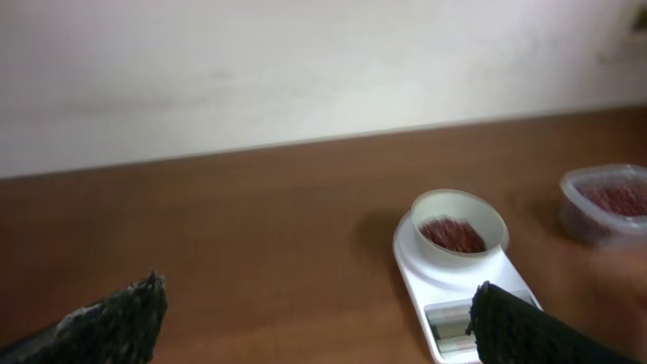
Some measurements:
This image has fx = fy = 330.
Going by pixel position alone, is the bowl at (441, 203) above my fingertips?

yes

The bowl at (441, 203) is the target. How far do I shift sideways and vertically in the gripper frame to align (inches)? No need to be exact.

7 to the right; 7 down

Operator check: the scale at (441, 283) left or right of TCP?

right

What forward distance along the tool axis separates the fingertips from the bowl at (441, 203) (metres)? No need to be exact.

0.35

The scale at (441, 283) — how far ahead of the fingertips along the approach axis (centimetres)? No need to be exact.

25

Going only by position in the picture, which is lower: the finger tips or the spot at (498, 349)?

the spot at (498, 349)

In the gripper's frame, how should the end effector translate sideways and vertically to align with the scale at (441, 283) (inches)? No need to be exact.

6 to the right; 9 down

